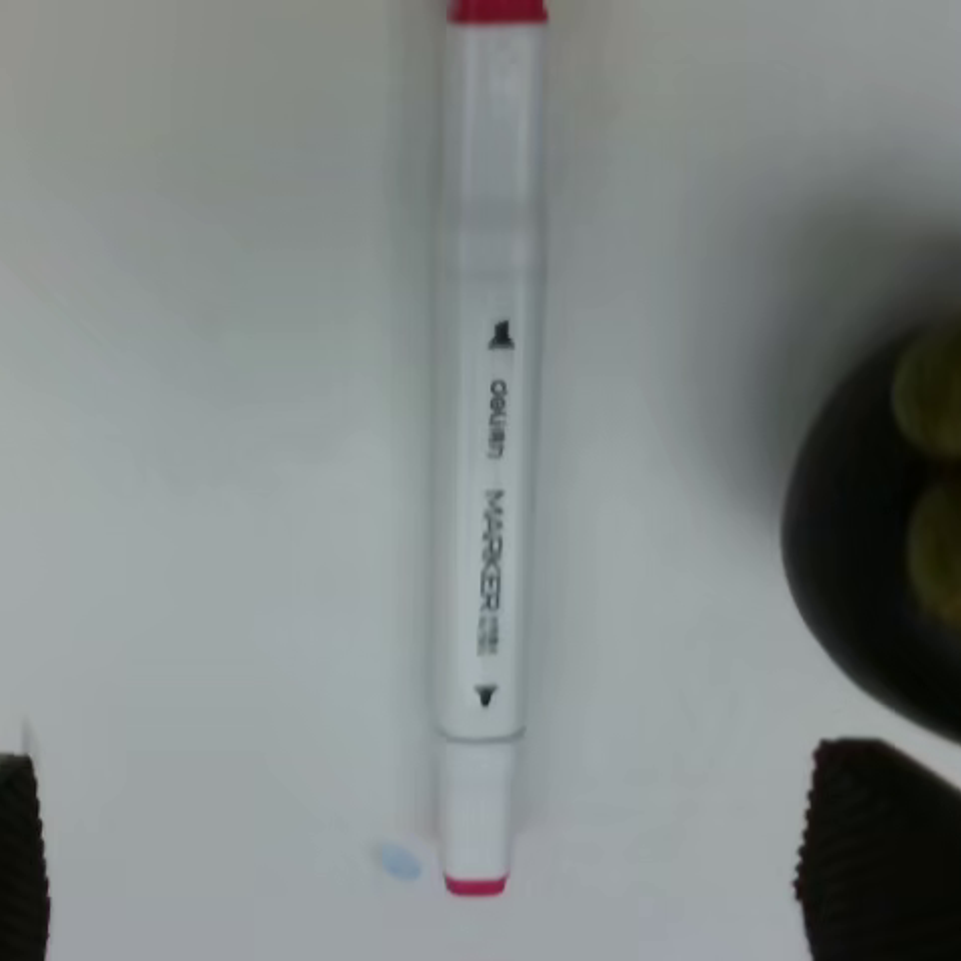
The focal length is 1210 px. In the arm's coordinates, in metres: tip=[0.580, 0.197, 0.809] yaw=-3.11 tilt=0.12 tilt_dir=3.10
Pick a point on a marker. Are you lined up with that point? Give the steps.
Marker: pixel (485, 461)
Going straight down, the gripper lands at: (357, 496)
Error right in the picture ≈ 0.018 m
Error up in the picture ≈ 0.010 m
Picture right, in the arm's axes = (cos(yaw), sin(yaw)) = (cos(-3.11), sin(-3.11)) = (-1.000, -0.032)
Picture up, in the arm's axes = (-sin(yaw), cos(yaw)) = (0.032, -1.000)
Move = error right × picture right + error up × picture up = 0.018 × (-1.000, -0.032) + 0.010 × (0.032, -1.000) = (-0.018, -0.011) m
Goal = tip + move = (0.580, 0.197) + (-0.018, -0.011) = (0.562, 0.186) m
Length of the move = √((-0.018)² + (-0.011)²) = 0.021 m
Lined up (within 0.02 m)? 0.021 ≥ 0.02, so no
